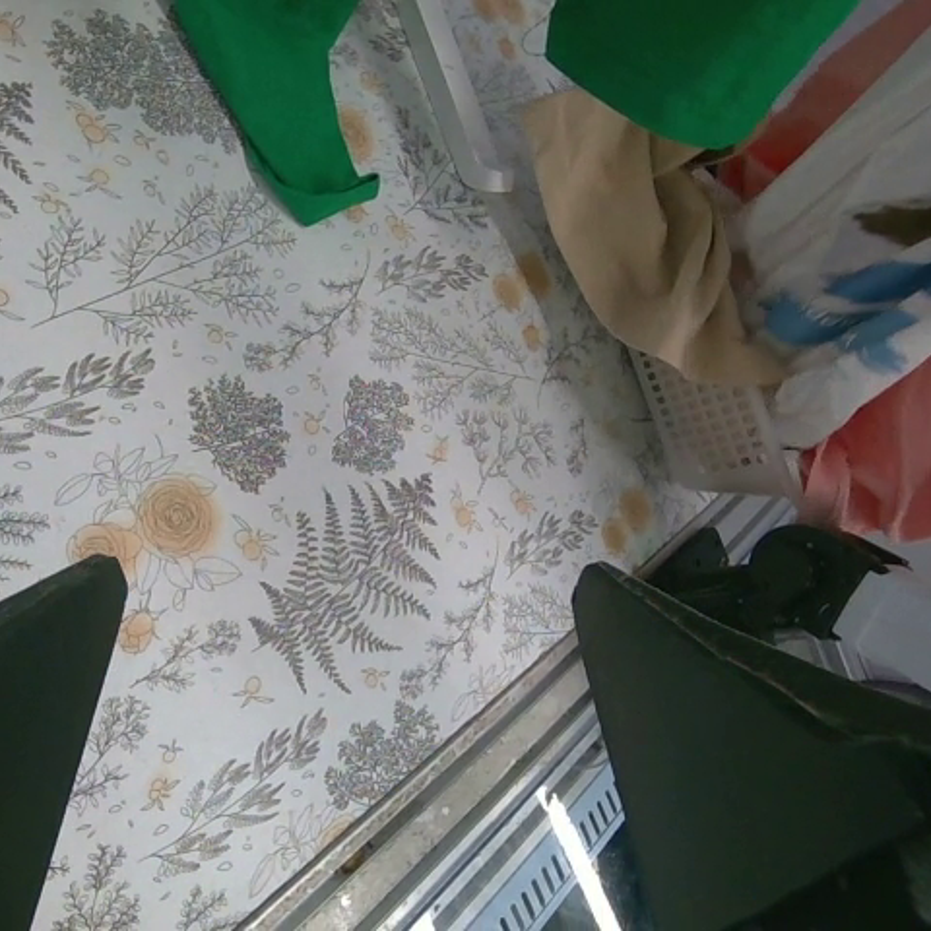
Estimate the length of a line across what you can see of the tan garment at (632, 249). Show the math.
True size ≈ 10.6 cm
Edges: (573, 272), (720, 218)
Apparent size = √((720 − 573)² + (272 − 218)²) = 157 px
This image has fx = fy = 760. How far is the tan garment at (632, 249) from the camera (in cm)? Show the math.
Distance from the camera = focal length × true size / apparent size = 760 × 10.6 / 157 = 51.3 cm
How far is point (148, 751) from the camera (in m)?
0.333
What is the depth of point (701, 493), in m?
0.672
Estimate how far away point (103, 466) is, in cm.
34.8
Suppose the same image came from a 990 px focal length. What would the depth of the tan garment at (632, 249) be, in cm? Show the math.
Distance from the camera = focal length × true size / apparent size = 990 × 10.6 / 157 = 66.8 cm
